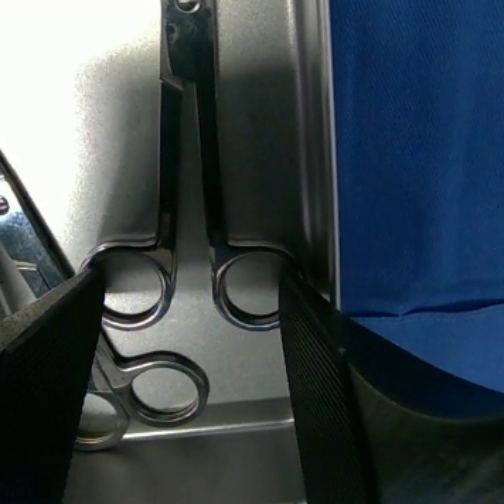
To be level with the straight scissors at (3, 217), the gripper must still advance 0.009 m.
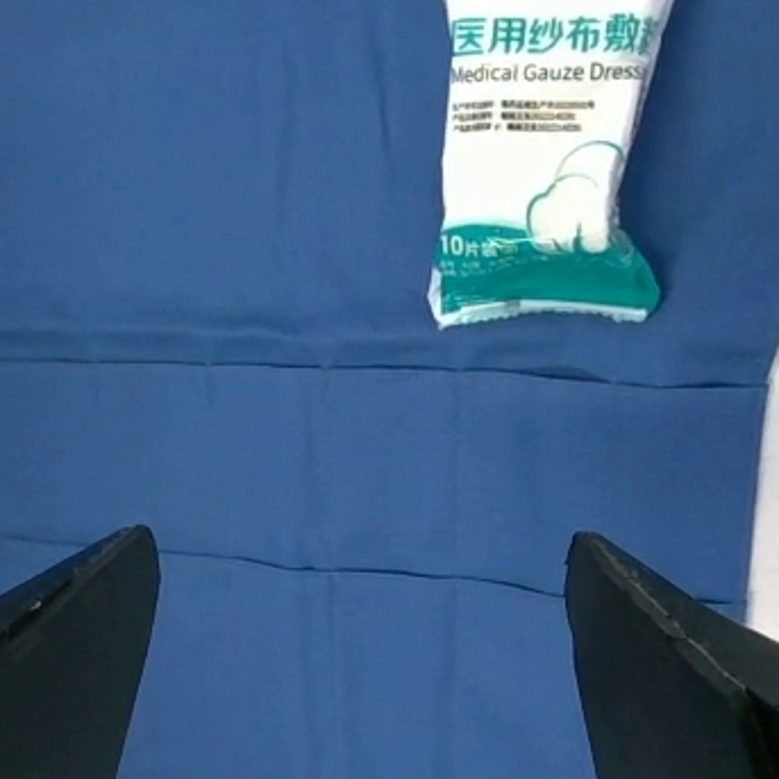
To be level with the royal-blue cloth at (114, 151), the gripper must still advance 0.160 m.
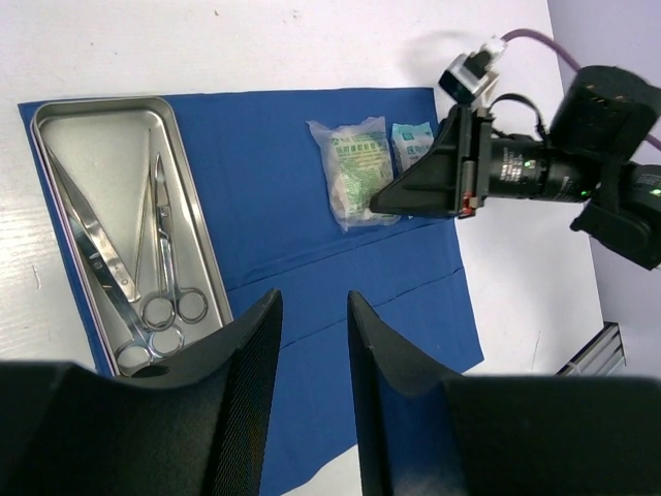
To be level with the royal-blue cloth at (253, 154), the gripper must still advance 0.215 m.
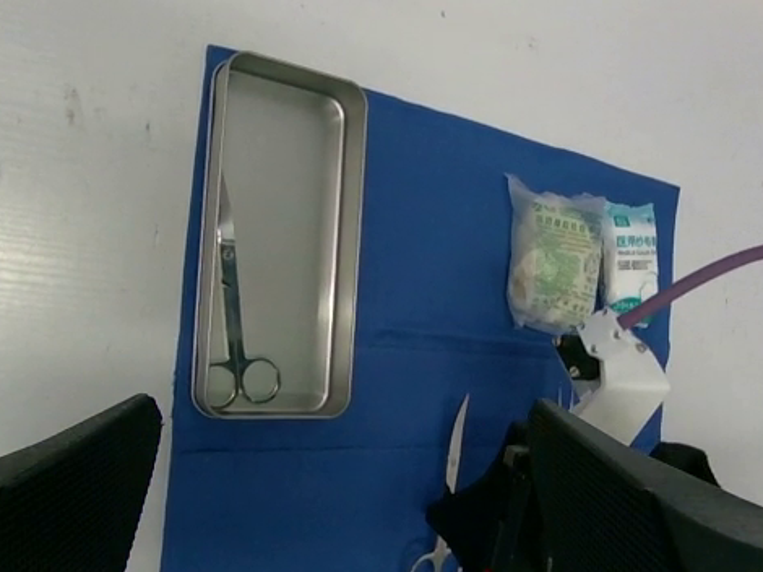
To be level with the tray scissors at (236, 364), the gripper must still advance 0.142 m.
